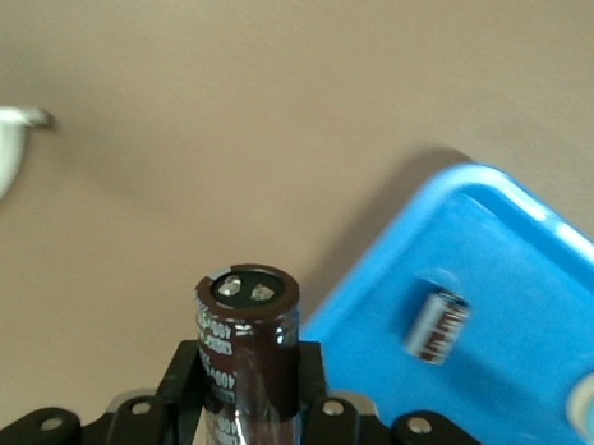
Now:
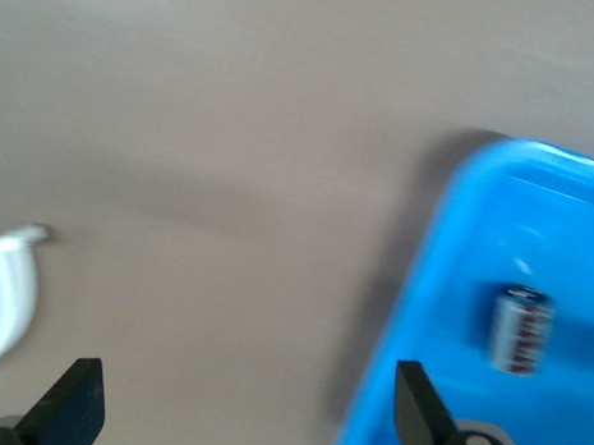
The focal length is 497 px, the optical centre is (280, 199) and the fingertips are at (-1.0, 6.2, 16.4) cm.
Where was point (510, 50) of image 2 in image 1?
[500, 93]
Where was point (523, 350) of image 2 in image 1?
[436, 341]
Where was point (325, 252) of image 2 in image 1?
[299, 213]
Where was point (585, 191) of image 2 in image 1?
[526, 226]
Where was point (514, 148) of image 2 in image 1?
[482, 174]
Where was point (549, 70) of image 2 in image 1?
[525, 121]
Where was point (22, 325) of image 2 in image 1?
out of view
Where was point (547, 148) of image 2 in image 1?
[508, 182]
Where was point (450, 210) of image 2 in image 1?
[414, 209]
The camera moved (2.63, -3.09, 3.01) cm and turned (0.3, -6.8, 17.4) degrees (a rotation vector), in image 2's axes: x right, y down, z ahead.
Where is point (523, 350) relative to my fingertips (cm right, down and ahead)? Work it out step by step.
In image 1: (436, 341)
Lens distortion: small
With the camera's turn undone = (436, 341) rotated by (-0.3, 6.8, -17.4) degrees = (541, 286)
Shift in y = 286 - 350 = -64 px
Pixels from centre = 286 - 199 = 87 px
Depth = (focal length * move down - pixels from centre * move ahead) / shift = (497 * (-3.09) - 87 * 3.01) / (-64) = (-1535.73 - 261.87) / (-64) = -1797.6 / (-64) = 28.1 cm
Right of the camera: about 13.9 cm
Down from the camera: about 8.6 cm
From the fingertips = (right, down, depth) - fingertips = (13.9, 8.6, 28.1) - (-1.0, 6.2, 16.4) = (14.9, 2.4, 11.7) cm
Between the fingers? no
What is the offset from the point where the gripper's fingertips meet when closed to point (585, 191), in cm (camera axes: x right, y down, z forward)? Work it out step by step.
In image 1: (526, 226)
Lens distortion: small
With the camera's turn undone = (526, 226) rotated by (-0.3, 6.8, -17.4) degrees = (600, 141)
Shift in y = 141 - 191 = -50 px
Pixels from centre = 141 - 199 = -58 px
Depth = (focal length * move down - pixels from centre * move ahead) / shift = (497 * (-3.09) - (-58) * 3.01) / (-50) = (-1535.73 - (-174.58)) / (-50) = -1361.15 / (-50) = 27.2 cm
Right of the camera: about 16.9 cm
Down from the camera: about -0.5 cm
From the fingertips = (right, down, depth) - fingertips = (16.9, -0.5, 27.2) - (-1.0, 6.2, 16.4) = (17.9, -6.7, 10.8) cm
Between the fingers? no
